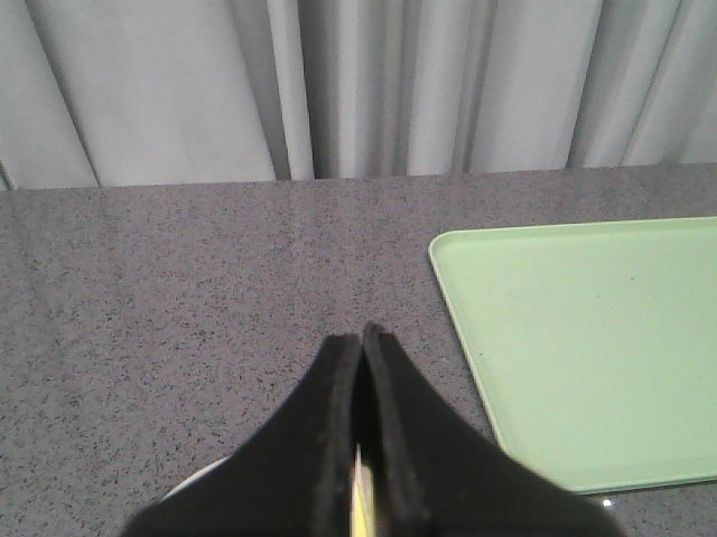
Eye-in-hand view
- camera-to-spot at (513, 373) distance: 40.0 cm.
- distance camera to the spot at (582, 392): 38.5 cm.
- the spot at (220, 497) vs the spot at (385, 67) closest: The spot at (220, 497).
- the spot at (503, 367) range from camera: 40.4 cm.
